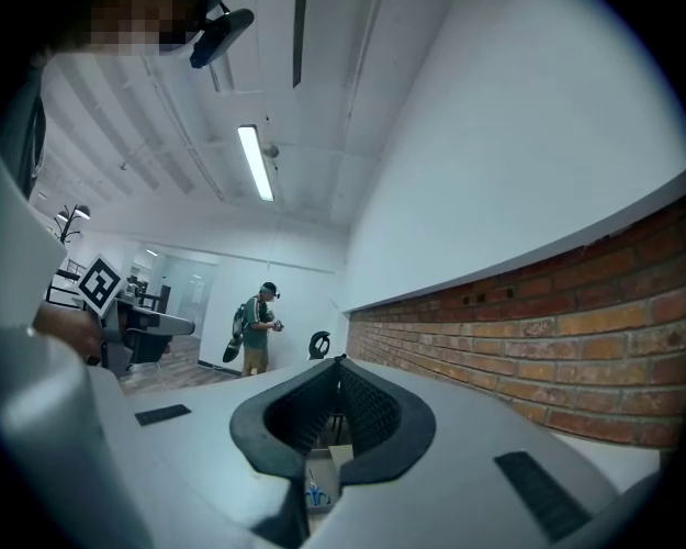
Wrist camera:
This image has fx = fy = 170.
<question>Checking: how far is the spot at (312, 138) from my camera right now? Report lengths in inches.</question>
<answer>68.0</answer>
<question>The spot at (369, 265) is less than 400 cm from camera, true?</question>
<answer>Yes.</answer>
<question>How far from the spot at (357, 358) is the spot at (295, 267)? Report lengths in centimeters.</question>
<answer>189.3</answer>
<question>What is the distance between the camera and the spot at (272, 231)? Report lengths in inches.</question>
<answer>120.4</answer>
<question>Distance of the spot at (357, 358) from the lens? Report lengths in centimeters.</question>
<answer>186.2</answer>
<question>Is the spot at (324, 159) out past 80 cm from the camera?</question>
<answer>Yes.</answer>
